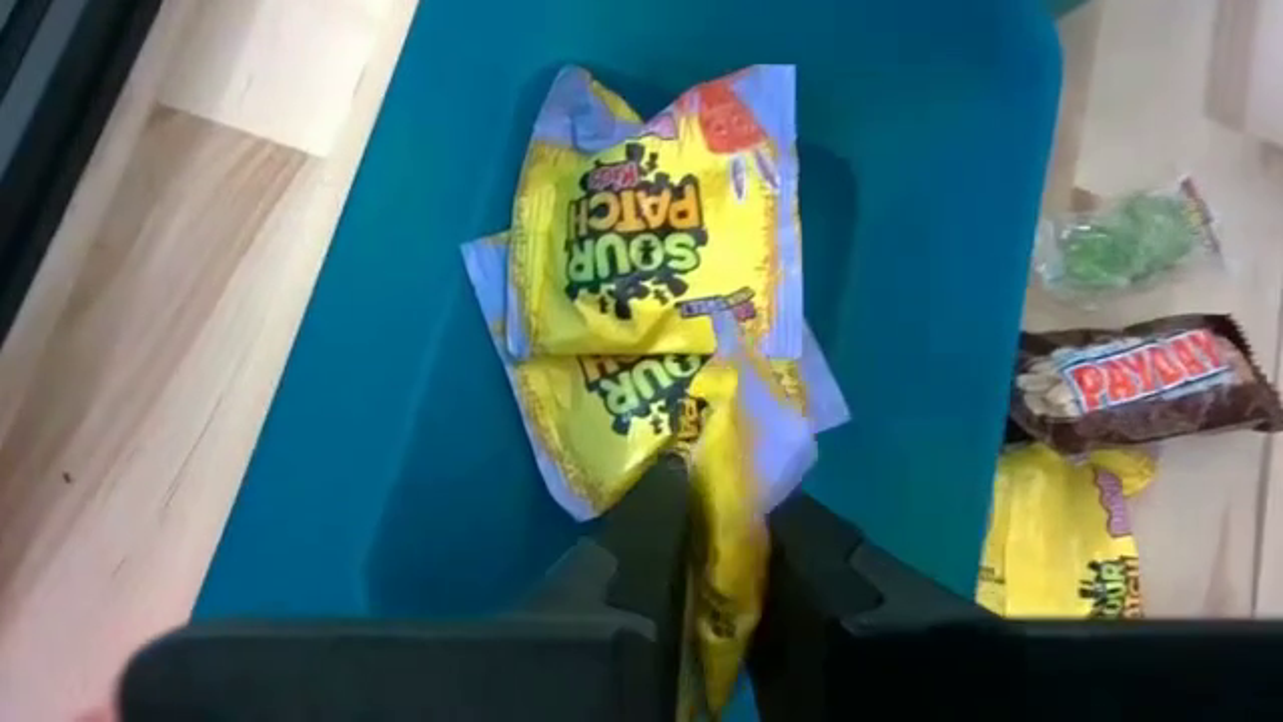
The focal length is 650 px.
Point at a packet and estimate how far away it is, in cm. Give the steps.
Pixel: (656, 231)
Edges: (514, 212), (796, 212)
Size in pixels = 796 - 514 = 282 px
True size ≈ 7.0 cm
Distance = focal length × true size / size in pixels = 650 × 7.0 / 282 = 16.1 cm
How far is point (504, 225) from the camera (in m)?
0.174
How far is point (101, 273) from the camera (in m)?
0.159
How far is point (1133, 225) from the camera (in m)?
0.209
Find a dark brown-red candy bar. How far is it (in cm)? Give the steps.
Pixel: (1155, 380)
Edges: (1136, 324), (1149, 440)
Size in pixels = √((1149 - 1136)² + (440 - 324)²) = 117 px
True size ≈ 3.4 cm
Distance = focal length × true size / size in pixels = 650 × 3.4 / 117 = 18.9 cm
